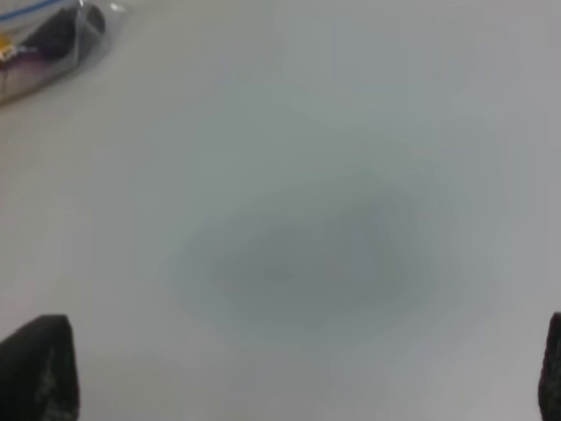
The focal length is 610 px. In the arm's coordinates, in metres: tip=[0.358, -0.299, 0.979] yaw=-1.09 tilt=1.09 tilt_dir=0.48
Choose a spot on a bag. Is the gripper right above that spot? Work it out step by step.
Bag: pixel (34, 29)
Where the gripper would land: below the image
Gap right in the image ~ -0.199 m
Gap up in the image ~ 0.359 m
Image right, in the arm's axes = (cos(yaw), sin(yaw)) = (cos(-1.09), sin(-1.09)) = (0.462, -0.887)
Image up, in the arm's axes = (-sin(yaw), cos(yaw)) = (0.887, 0.462)
Move = gap right * image right + gap up * image up = -0.199 * (0.462, -0.887) + 0.359 * (0.887, 0.462) = (0.226, 0.342) m
Target = tip + move = (0.358, -0.299) + (0.226, 0.342) = (0.584, 0.043) m
Length of the move = sqrt(0.226**2 + 0.342**2) = 0.410 m
Lined up (within 0.02 m)? 0.410 >= 0.02, so no
